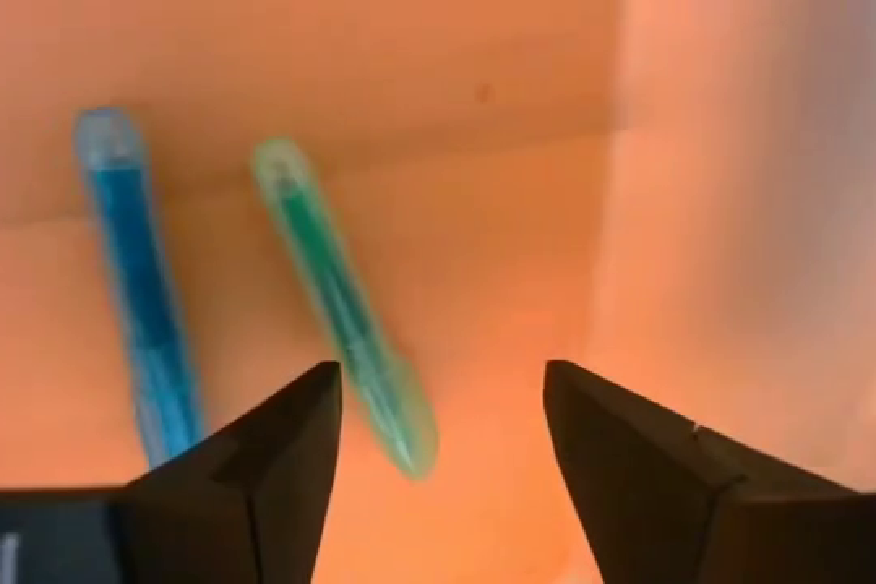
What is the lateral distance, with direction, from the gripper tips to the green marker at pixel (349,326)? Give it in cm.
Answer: Roughly 2.2 centimeters to the left.
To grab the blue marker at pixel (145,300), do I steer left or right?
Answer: The answer is left.
